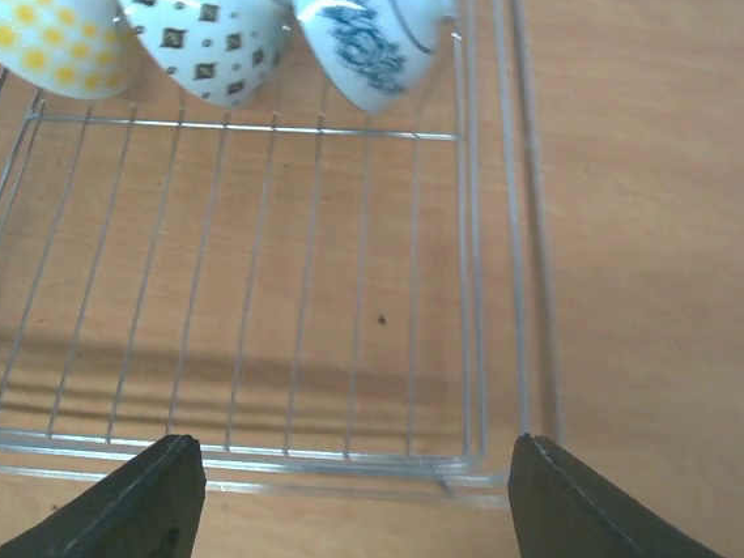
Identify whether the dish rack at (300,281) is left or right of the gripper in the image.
left
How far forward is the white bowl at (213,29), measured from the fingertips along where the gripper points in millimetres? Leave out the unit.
220
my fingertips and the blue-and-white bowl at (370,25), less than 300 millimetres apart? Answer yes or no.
Yes.
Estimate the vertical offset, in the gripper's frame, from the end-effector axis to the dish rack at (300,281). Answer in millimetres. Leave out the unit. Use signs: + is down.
62
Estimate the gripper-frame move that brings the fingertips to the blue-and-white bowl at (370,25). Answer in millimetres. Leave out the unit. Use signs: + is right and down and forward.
(6, -77, 214)
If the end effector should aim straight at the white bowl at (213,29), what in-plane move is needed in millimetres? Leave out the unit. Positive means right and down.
(-74, -75)
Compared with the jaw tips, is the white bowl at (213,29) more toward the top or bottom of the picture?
Top.
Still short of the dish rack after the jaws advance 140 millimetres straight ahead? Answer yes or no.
Yes.
